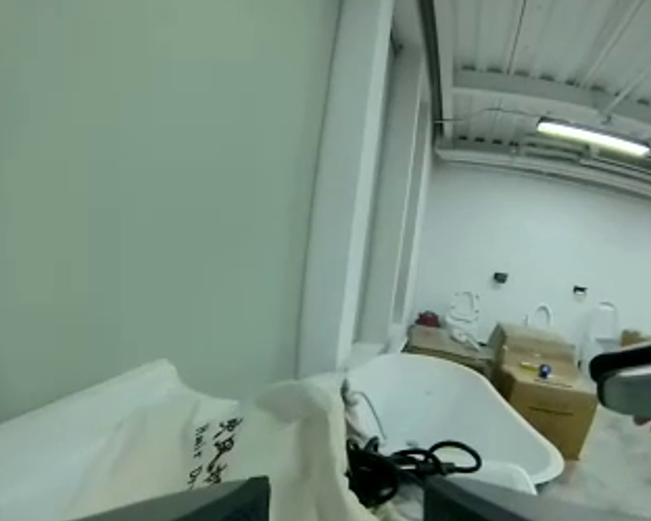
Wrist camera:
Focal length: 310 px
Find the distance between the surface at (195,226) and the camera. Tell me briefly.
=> 656 mm from the camera.
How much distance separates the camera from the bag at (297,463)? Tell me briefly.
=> Somewhere near 189 mm.
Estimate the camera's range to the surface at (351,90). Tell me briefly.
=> 1213 mm, roughly.
